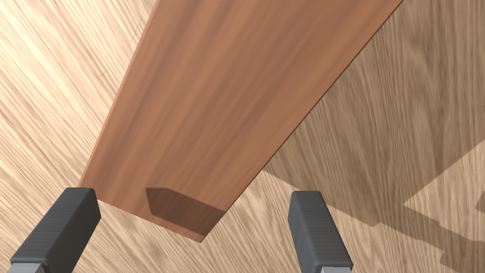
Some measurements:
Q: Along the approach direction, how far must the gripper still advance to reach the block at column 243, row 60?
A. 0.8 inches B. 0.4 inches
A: B.
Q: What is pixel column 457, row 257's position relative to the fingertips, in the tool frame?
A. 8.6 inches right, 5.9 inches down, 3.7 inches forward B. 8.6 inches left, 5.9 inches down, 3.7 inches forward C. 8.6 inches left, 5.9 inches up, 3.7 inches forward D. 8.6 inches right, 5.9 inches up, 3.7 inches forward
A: A.
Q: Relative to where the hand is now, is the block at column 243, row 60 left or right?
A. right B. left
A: A.
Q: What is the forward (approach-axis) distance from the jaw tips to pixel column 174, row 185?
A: 0.5 inches
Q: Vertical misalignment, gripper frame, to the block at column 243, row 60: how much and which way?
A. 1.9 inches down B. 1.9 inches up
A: B.
